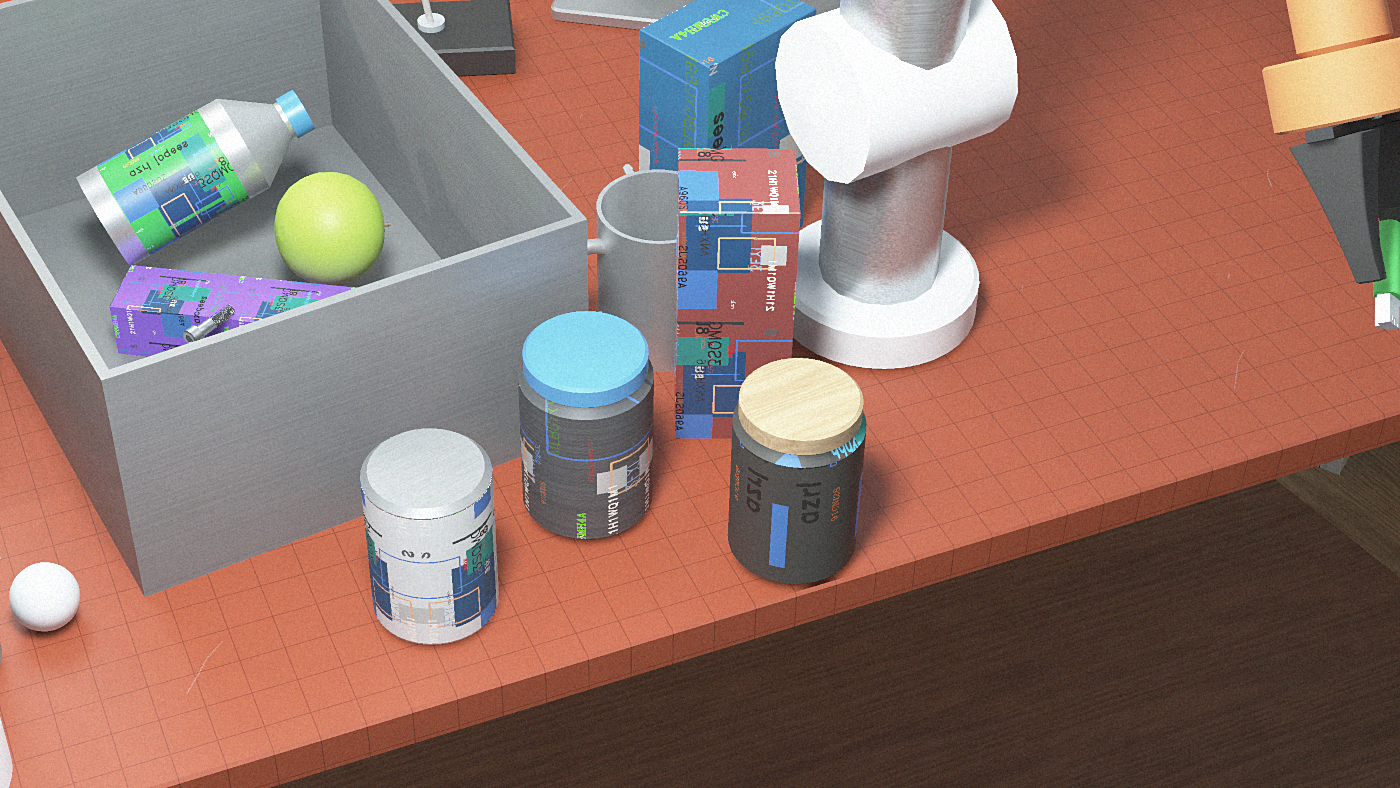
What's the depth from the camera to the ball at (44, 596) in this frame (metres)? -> 1.3 m
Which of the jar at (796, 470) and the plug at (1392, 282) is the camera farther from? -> the jar
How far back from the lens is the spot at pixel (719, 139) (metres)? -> 1.5 m
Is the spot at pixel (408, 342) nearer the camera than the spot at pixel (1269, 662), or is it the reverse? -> the spot at pixel (408, 342)
